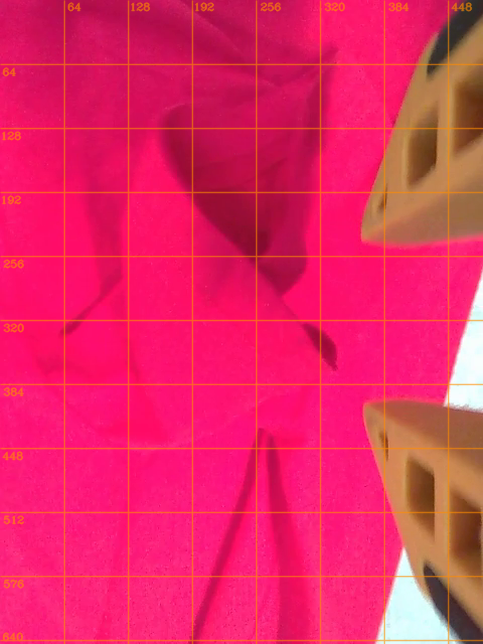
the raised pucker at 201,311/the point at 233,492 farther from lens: The point at 233,492.
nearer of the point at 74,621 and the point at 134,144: The point at 134,144.
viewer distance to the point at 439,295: 176 mm.
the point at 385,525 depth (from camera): 204 mm.
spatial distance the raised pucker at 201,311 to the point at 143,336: 27 mm.
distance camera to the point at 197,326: 131 mm.
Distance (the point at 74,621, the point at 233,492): 108 mm.
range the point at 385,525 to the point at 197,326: 155 mm.
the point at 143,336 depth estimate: 142 mm.
